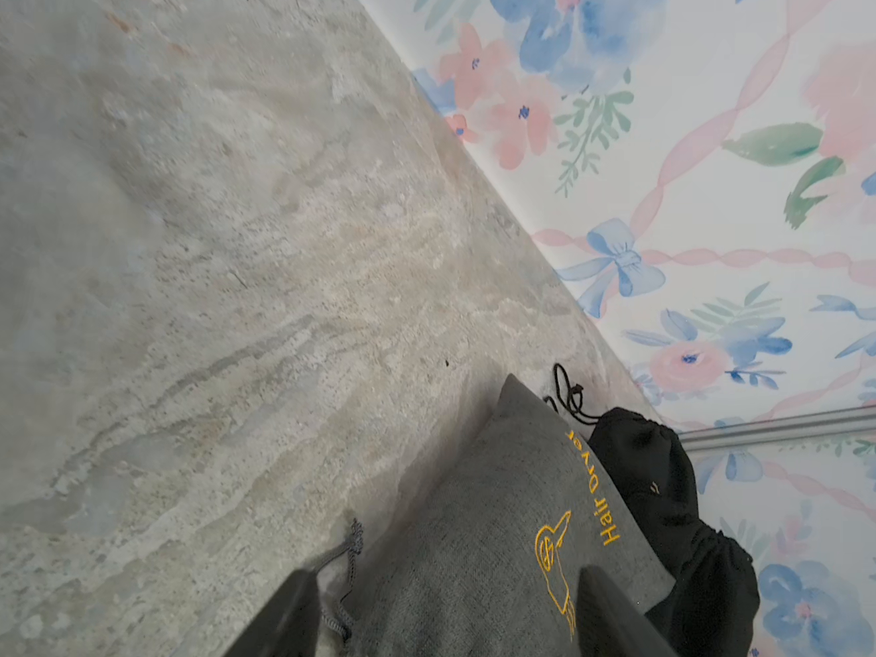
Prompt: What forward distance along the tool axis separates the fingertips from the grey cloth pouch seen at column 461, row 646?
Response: Around 2.6 inches.

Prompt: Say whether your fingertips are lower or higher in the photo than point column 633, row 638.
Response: Higher.

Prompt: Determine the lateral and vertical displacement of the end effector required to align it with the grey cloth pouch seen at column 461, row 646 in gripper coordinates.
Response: Right 0.2 inches, down 5.3 inches.

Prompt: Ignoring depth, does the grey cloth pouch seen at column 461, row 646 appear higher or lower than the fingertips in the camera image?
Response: Lower.

